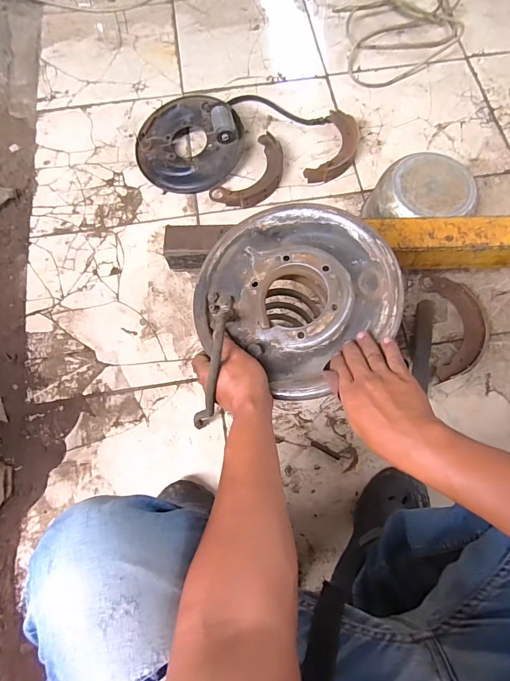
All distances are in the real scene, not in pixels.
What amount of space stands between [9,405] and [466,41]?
1.477 metres

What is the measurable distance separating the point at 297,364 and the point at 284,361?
0.065ft

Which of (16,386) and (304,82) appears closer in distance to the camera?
(16,386)

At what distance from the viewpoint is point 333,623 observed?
344mm

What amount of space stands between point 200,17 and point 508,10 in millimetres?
890

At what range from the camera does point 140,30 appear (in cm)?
110.0

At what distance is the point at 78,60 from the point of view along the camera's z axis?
3.481ft

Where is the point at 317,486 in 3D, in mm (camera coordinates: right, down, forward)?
(116, 272, 703)

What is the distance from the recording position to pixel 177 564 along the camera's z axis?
0.301m

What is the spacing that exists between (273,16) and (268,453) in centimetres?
129.4

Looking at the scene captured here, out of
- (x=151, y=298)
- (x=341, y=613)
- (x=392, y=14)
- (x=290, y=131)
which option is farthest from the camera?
(x=392, y=14)

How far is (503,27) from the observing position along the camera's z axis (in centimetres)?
106.8

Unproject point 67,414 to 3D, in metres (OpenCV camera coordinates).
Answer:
(-0.381, 0.150, 0.767)

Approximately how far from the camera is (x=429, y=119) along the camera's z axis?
0.981 meters

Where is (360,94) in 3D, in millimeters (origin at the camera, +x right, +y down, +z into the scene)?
(283, -657, 1010)

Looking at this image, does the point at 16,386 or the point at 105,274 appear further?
the point at 105,274

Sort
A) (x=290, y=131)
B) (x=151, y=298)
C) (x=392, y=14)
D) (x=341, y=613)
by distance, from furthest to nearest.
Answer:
(x=392, y=14), (x=290, y=131), (x=151, y=298), (x=341, y=613)

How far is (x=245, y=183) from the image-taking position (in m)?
0.917

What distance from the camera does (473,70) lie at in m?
1.031

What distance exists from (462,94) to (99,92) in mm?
979

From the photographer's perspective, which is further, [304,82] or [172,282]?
[304,82]

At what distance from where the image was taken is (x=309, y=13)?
1115mm

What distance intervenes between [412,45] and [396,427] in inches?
47.72
